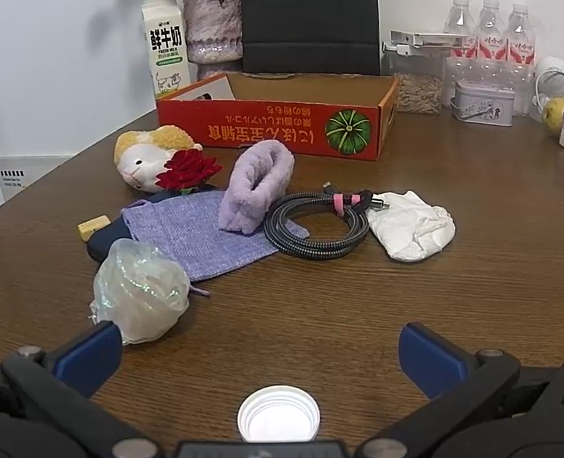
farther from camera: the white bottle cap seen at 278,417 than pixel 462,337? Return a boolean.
false
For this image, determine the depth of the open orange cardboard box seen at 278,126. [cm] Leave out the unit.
54.4
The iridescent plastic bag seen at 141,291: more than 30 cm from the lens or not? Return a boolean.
false
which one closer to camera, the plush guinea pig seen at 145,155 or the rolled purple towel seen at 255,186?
rolled purple towel
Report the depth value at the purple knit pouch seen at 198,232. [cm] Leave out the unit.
35.4
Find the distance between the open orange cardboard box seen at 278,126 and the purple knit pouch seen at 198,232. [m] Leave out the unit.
0.242
